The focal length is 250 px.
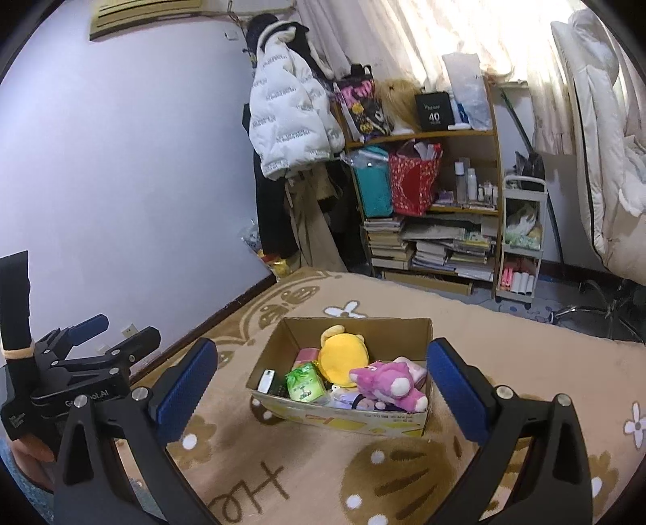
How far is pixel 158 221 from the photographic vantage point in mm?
1084

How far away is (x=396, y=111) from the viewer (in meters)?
0.895

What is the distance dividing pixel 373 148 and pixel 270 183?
0.531m

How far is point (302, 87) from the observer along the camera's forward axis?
853 mm

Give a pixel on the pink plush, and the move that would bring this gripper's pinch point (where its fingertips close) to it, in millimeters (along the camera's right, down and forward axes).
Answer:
[387, 380], offset (68, 81, 106)

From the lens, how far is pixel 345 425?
294 millimetres

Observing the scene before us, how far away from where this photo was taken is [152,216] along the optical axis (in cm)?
105.7

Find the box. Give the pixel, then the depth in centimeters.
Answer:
(343,420), 28.1 centimeters

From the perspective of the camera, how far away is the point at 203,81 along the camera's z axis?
1039 mm

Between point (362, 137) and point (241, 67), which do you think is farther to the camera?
point (241, 67)

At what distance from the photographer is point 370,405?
28.8 centimetres

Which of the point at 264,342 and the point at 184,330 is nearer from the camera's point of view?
the point at 264,342

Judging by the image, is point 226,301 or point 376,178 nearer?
point 376,178

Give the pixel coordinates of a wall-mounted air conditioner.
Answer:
(145, 15)

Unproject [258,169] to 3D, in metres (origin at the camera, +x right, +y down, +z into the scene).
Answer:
(-0.326, -0.508, 1.182)

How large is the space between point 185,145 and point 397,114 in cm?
109.3

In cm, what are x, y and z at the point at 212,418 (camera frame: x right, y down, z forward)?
(-20.9, 28.7, 37.9)

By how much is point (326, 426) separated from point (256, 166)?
1204 millimetres

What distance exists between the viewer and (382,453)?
0.274 meters

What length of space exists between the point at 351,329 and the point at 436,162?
0.810 metres
